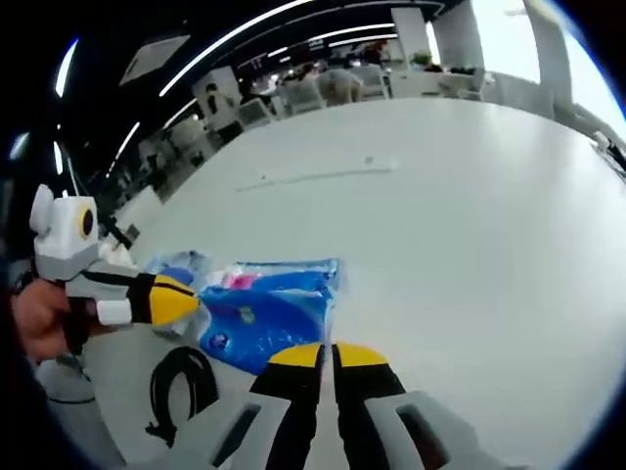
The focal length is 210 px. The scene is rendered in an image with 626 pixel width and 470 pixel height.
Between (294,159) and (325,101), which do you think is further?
(325,101)

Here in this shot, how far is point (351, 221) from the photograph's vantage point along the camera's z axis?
222 mm

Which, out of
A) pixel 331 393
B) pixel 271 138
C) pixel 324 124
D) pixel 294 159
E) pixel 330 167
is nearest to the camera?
pixel 331 393

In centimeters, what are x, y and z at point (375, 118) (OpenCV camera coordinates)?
(14.0, -33.0, 46.3)

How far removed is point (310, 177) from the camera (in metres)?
0.32

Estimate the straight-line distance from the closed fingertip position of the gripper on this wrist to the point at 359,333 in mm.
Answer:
23

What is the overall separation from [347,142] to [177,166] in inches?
167.96

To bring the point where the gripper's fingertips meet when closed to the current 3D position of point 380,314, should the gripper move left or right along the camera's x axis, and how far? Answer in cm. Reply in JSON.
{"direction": "right", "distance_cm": 3.2}

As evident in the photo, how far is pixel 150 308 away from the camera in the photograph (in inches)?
4.52

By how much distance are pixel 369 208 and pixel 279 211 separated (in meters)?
0.12

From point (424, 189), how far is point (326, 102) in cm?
249.1

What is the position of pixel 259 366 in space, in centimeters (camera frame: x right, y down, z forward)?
(-4.9, 9.6, 13.6)

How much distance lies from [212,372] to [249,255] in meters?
0.14

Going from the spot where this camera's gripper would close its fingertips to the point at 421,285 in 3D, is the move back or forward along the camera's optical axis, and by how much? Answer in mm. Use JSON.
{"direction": "forward", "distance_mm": 22}

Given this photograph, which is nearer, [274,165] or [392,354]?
[392,354]

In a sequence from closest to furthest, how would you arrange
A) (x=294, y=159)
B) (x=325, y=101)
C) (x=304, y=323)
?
(x=304, y=323), (x=294, y=159), (x=325, y=101)

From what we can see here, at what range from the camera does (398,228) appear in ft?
0.64

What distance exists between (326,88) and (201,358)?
2.64 metres

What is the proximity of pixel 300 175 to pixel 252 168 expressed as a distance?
0.17 meters

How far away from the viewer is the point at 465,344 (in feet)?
0.35

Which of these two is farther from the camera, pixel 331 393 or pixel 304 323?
pixel 304 323

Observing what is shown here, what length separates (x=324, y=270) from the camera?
7.21 inches

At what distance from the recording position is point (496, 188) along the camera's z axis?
0.616 feet

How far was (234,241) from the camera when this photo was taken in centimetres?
26.6

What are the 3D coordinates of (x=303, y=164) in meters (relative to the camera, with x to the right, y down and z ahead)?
(-0.034, -0.149, 0.365)

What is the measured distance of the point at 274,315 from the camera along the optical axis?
154 millimetres

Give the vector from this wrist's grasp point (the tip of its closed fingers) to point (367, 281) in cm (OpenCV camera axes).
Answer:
(2.6, -2.4, 4.1)
